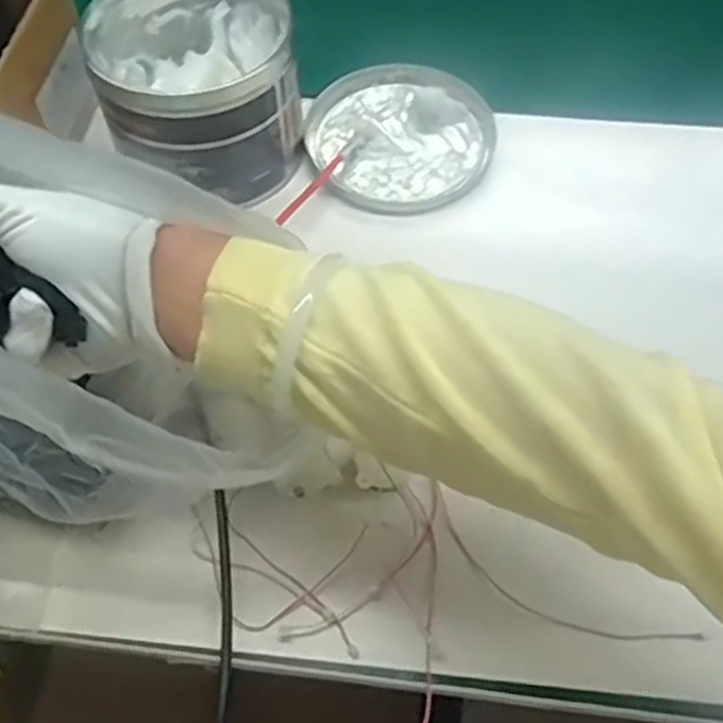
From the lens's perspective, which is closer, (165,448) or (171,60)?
(165,448)

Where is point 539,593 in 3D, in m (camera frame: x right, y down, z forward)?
(0.087, 0.114, 0.409)

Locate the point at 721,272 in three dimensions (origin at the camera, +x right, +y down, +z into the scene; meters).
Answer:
(0.235, -0.058, 0.535)

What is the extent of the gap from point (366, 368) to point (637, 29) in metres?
1.153

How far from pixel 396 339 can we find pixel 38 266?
159 millimetres

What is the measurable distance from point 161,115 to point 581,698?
15.04 inches

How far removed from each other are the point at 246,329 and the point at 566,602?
0.211m

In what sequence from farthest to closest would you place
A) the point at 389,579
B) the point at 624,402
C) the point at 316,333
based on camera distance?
the point at 389,579
the point at 316,333
the point at 624,402

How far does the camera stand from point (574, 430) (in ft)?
0.911

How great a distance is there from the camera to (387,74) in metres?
0.599

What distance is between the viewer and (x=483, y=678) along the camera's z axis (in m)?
0.391

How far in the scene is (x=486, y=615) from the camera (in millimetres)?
407

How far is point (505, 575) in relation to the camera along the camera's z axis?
1.358ft

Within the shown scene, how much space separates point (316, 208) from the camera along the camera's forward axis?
0.542 meters

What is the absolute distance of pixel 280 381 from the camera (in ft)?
1.062

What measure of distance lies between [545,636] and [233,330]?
0.214 metres

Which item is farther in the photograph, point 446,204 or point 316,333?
point 446,204

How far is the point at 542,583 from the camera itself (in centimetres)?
41.1

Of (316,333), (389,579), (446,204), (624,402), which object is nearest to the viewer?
(624,402)

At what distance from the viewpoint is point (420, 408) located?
11.81 inches

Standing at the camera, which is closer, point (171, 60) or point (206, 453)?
point (206, 453)

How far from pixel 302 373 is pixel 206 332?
4.5 cm

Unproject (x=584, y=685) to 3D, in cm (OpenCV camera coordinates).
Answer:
(10.4, 15.0, 39.0)
